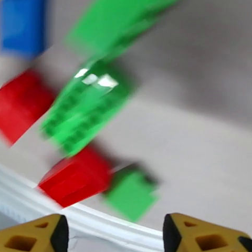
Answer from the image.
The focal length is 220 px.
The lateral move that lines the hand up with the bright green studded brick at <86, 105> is 20 millimetres left.
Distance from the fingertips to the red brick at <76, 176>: 72 millimetres.
